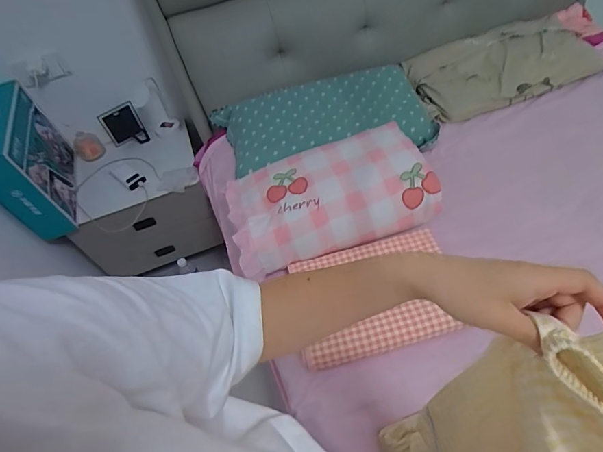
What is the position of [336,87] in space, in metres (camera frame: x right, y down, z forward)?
(0.113, -0.448, 1.232)

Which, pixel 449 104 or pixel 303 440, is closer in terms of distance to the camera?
pixel 303 440

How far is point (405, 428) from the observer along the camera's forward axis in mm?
684

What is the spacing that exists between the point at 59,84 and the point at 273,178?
771 millimetres

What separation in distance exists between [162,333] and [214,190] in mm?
1062

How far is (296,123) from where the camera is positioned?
116.0cm

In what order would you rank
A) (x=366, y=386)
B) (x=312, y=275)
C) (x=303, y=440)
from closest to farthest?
1. (x=312, y=275)
2. (x=303, y=440)
3. (x=366, y=386)

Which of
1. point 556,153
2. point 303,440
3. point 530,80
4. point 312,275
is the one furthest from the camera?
point 530,80

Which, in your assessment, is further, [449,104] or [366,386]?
[449,104]

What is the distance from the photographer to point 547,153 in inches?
41.56

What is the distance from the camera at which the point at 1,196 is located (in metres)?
1.043

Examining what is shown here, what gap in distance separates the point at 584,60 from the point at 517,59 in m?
0.220

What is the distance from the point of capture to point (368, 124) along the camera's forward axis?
44.58 inches

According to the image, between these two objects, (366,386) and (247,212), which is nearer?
(366,386)

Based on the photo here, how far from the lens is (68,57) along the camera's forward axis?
112.3 cm

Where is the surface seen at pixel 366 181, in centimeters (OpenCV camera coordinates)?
(15.8, -10.8, 91.4)

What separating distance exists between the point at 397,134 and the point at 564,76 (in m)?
0.691

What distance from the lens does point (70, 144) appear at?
1339 mm

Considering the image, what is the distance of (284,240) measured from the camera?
0.900 meters

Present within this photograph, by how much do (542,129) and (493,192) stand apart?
299mm

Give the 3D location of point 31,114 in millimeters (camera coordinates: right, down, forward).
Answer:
(-811, -338, 1181)

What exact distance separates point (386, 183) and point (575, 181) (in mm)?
526

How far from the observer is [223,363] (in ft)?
1.129
